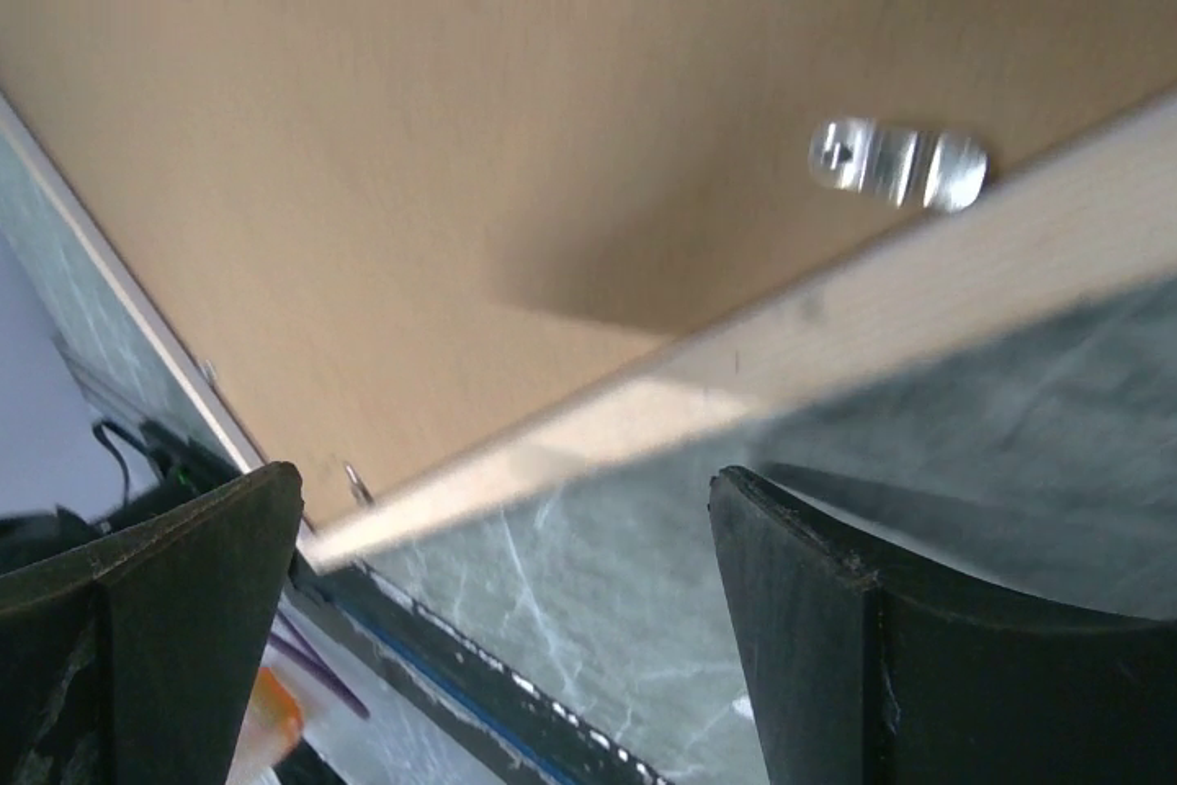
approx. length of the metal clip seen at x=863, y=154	0.024 m
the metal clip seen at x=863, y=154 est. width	0.011 m
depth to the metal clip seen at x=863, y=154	0.107 m
